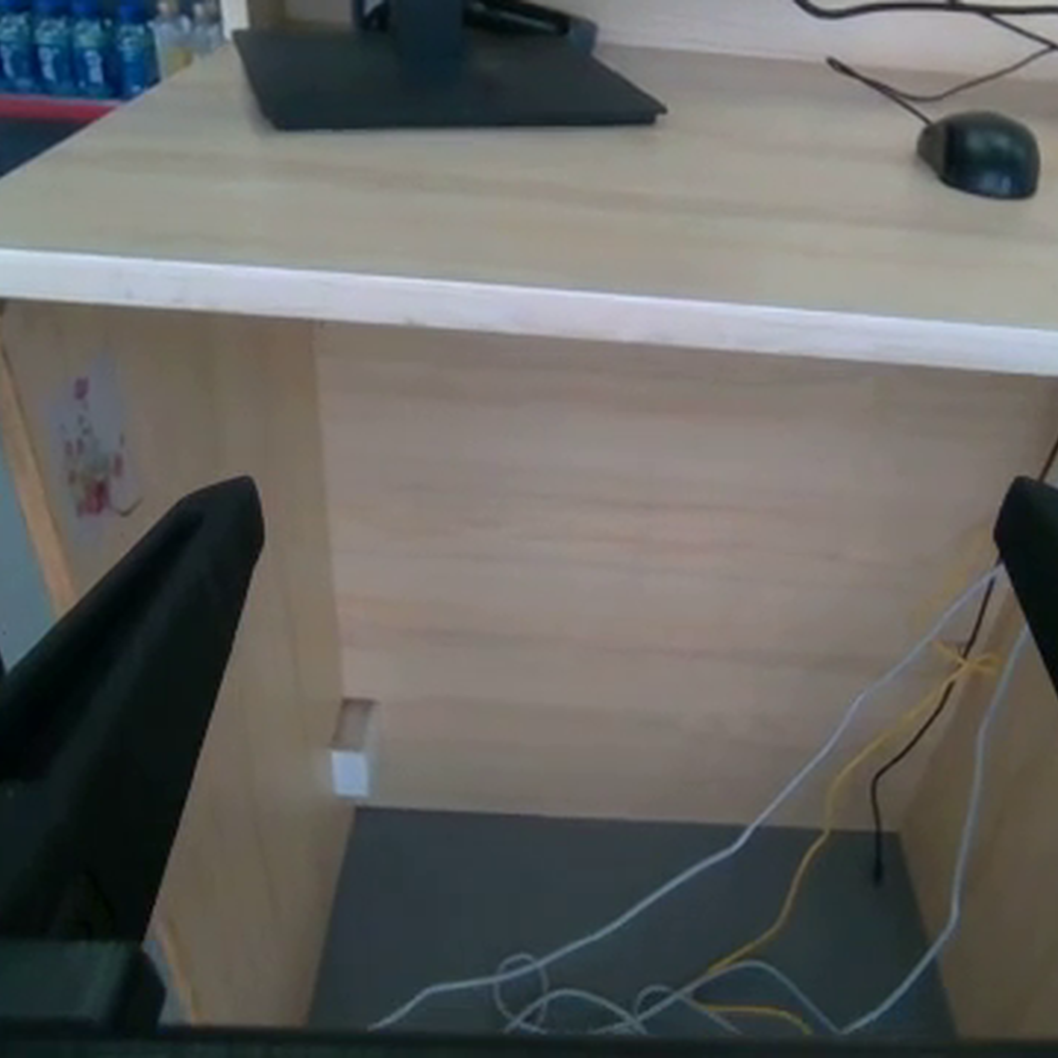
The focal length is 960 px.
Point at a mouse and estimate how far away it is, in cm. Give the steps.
Pixel: (974, 145)
Endpoints: (921, 155), (1038, 155)
Size in pixels = 1038 - 921 = 117 px
True size ≈ 6.0 cm
Distance from the camera = focal length · true size / size in pixels = 960 · 6.0 / 117 = 49.2 cm
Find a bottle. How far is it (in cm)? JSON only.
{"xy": [10, 42], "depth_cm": 158.7}
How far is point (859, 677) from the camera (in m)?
1.126
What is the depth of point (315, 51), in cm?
55.2
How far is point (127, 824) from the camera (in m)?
0.091
